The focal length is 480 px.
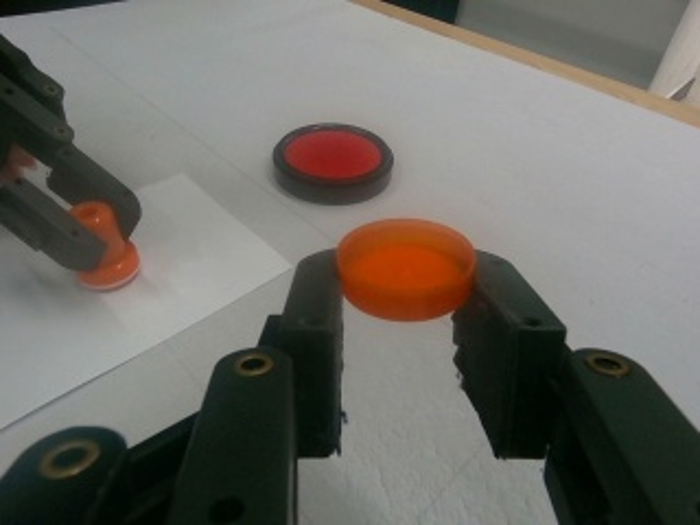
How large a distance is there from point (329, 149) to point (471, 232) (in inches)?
3.75

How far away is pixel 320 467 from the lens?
6.02 inches

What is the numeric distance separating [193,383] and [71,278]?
3.23 inches

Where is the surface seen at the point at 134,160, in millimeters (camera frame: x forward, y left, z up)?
(278, 125, 59)

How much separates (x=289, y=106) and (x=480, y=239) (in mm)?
178

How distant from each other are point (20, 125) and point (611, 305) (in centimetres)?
26.2

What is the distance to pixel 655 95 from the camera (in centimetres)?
43.8

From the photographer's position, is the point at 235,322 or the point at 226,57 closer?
the point at 235,322

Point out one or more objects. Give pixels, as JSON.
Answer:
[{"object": "cap", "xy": [405, 267]}]

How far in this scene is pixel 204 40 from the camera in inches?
16.67

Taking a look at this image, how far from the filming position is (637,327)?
20.2 cm

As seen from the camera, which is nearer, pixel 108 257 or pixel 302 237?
pixel 108 257

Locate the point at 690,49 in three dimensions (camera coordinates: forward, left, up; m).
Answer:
(1.487, -1.087, 0.682)

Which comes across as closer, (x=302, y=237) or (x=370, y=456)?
(x=370, y=456)

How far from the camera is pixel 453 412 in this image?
169 mm

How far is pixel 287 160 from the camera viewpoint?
264 millimetres

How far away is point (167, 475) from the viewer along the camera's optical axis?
0.211ft

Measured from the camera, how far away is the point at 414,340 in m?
0.19
